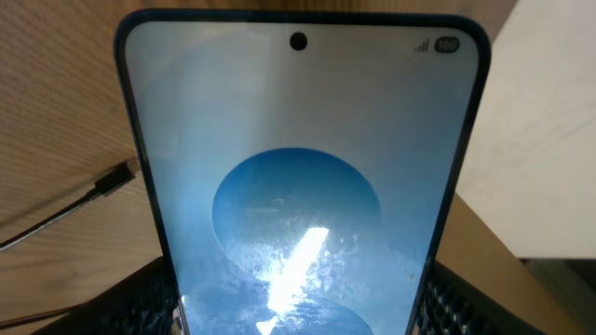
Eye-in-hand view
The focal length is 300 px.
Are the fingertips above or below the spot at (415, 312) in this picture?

above

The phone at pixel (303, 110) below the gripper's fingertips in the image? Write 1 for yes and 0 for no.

0

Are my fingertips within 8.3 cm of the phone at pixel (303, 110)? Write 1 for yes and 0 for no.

1

